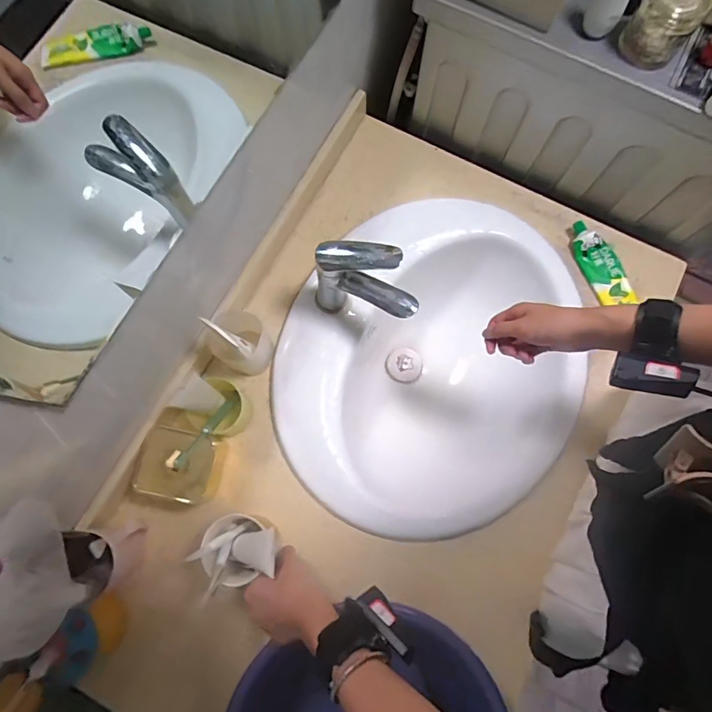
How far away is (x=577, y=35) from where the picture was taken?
60.1 centimetres

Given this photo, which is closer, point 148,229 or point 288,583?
point 288,583

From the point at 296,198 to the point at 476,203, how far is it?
0.994ft

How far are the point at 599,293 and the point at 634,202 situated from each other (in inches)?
6.16

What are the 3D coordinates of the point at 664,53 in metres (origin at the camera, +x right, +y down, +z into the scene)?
(0.388, -0.380, 0.571)

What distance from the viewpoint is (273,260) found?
74.3 cm

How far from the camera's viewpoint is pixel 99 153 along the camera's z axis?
2.151 ft

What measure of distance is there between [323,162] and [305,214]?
92 millimetres

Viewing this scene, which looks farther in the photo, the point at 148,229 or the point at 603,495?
the point at 148,229

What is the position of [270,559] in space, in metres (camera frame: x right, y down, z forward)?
(-0.095, 0.226, 0.509)

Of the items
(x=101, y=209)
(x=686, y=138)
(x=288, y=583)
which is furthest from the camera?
(x=101, y=209)

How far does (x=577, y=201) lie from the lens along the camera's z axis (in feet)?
2.581

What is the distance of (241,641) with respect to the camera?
632 millimetres

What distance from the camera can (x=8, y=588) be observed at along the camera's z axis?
0.341m

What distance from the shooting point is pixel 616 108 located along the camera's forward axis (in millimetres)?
612

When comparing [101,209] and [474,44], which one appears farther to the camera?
[101,209]

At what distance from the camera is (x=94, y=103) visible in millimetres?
843

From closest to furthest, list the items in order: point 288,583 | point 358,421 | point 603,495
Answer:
1. point 603,495
2. point 288,583
3. point 358,421

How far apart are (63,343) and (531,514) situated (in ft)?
2.513

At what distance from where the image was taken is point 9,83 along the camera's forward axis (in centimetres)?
63.3

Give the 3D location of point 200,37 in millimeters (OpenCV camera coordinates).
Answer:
(-312, -637, 912)

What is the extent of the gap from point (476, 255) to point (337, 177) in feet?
0.887

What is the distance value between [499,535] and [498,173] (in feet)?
1.986
